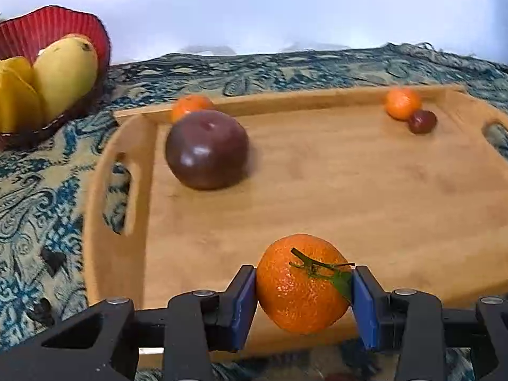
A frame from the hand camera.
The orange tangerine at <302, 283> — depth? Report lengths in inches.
Approx. 5.1 in

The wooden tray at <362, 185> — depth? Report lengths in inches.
Approx. 12.2 in

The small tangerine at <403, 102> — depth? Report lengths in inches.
Approx. 14.7 in

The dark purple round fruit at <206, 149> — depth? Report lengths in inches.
Approx. 10.9 in

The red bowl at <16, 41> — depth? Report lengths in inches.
Approx. 16.5 in

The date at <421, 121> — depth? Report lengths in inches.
Approx. 14.3 in

